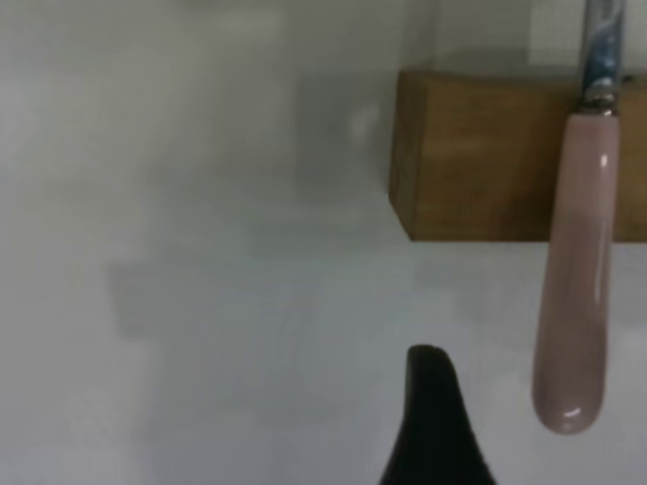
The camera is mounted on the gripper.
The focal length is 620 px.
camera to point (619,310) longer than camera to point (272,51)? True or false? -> True.
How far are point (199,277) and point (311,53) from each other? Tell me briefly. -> Roughly 6.7 centimeters in a straight line.
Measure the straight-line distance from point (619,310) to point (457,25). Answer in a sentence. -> That's roughly 9.6 centimeters.
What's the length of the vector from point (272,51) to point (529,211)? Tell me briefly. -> Around 7.2 centimeters, point to point.
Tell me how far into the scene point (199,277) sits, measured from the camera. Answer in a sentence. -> It's 17.2 centimeters away.
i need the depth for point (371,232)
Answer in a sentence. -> It's roughly 17.0 centimeters from the lens.
